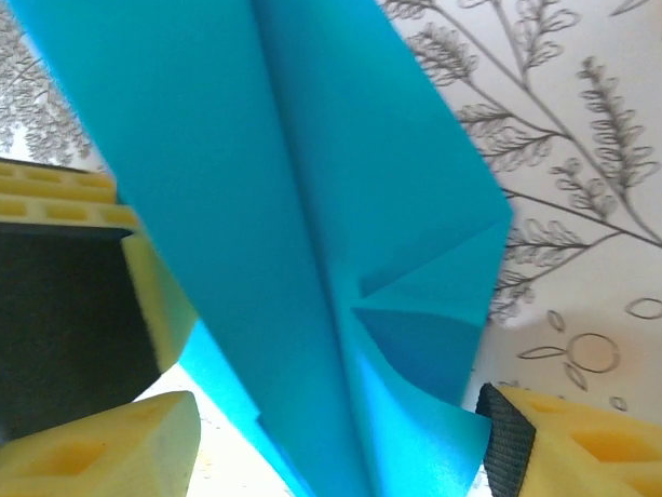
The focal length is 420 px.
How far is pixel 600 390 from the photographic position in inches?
3.47

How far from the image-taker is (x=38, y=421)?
3.23 inches

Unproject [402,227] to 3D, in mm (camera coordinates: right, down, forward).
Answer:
(17, -5, 98)

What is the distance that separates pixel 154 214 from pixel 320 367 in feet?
0.181

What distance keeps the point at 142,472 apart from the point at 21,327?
34 millimetres

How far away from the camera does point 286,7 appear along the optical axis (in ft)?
0.312

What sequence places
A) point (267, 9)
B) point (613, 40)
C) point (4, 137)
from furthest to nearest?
point (4, 137), point (267, 9), point (613, 40)

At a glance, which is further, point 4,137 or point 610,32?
point 4,137

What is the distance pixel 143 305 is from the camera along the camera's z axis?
90mm

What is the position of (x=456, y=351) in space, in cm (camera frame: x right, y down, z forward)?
(3.0, 2.4, 9.9)

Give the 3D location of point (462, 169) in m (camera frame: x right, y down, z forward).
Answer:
(0.029, -0.017, 0.091)

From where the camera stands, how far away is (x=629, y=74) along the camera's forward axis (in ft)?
0.244

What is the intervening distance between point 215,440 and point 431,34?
150 mm

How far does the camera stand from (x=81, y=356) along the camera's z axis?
8.4cm

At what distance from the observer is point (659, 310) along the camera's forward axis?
0.262 ft

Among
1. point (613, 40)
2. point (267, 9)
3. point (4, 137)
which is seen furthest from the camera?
point (4, 137)

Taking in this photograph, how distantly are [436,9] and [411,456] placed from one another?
0.330 ft

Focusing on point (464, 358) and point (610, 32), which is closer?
point (610, 32)

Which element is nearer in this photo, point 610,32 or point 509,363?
point 610,32

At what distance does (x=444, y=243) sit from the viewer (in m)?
0.095

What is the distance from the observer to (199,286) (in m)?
0.092

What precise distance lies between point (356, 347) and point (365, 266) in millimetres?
21
